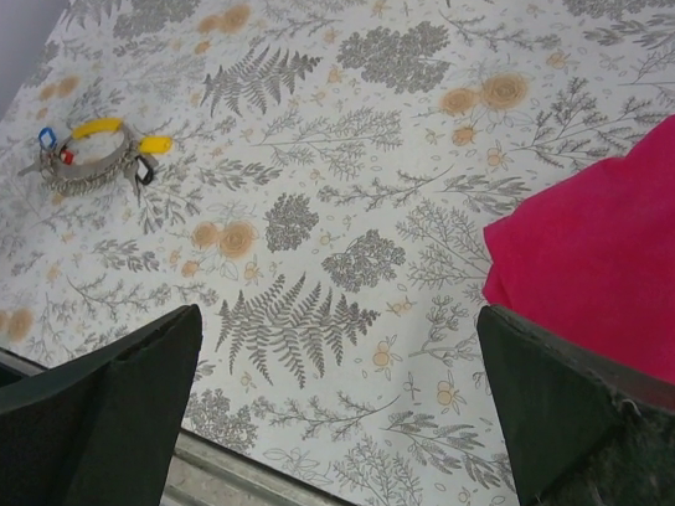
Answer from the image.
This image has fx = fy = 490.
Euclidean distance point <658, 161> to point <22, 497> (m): 0.405
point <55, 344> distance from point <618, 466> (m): 0.578
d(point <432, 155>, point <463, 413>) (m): 0.223
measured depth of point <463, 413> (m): 0.353
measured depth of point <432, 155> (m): 0.439
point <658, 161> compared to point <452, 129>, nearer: point <658, 161>
